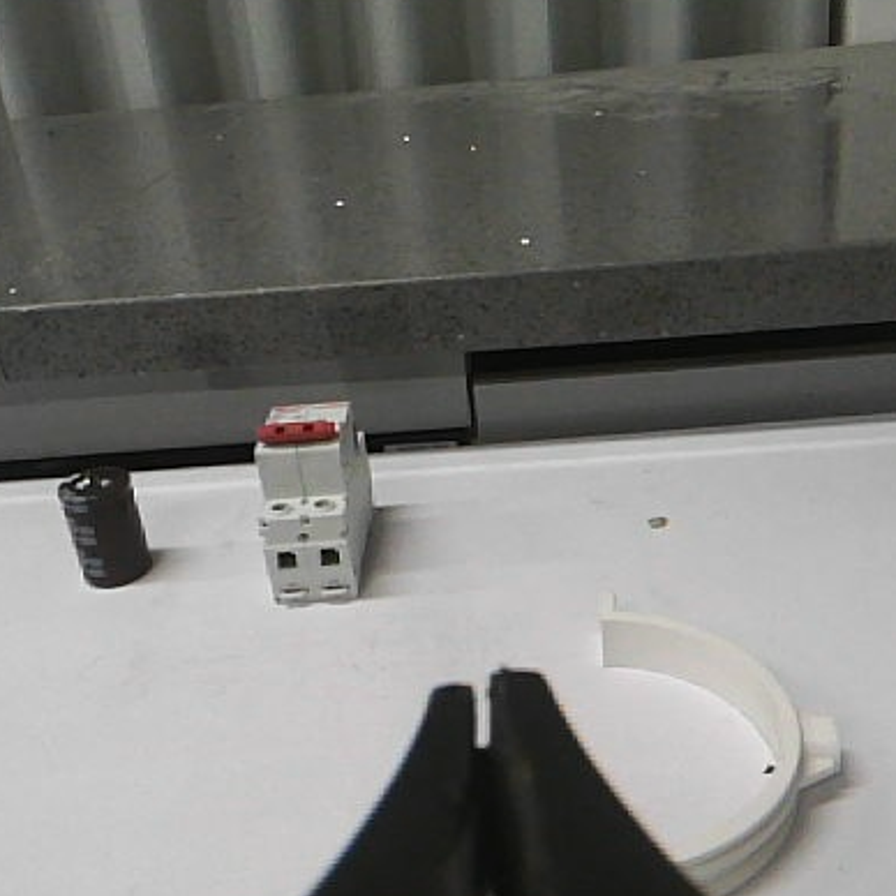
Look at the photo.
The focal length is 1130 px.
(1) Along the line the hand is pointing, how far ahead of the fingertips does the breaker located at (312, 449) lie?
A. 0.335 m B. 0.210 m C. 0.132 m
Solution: A.
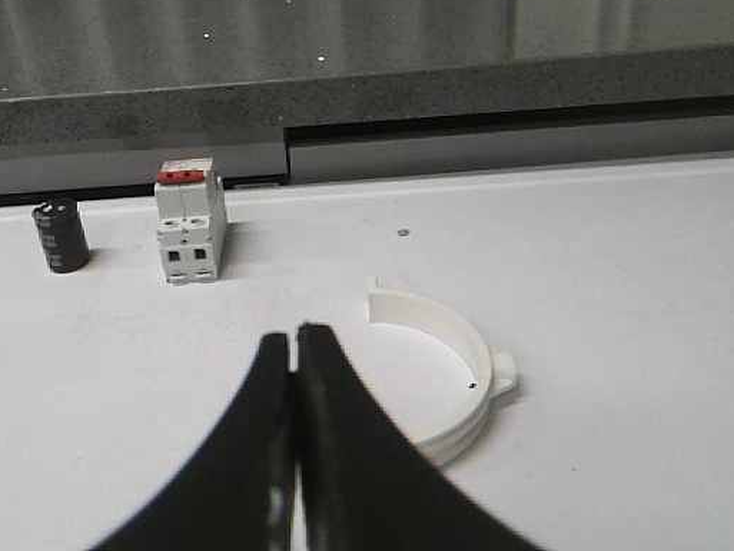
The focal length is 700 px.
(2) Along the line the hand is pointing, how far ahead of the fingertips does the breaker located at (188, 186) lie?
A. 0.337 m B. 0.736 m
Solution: A.
